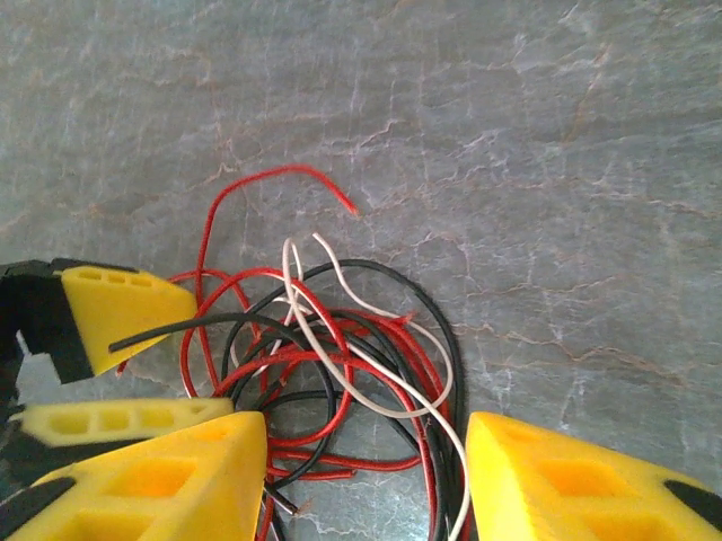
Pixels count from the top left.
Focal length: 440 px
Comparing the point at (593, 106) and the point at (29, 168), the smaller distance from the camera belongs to the point at (593, 106).
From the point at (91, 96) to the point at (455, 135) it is 29.8 cm.
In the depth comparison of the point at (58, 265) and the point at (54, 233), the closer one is the point at (58, 265).
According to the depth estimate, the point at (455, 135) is 18.9 cm from the camera.
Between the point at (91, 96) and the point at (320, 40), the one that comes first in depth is the point at (320, 40).
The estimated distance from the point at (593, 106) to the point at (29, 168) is 41.5 cm.
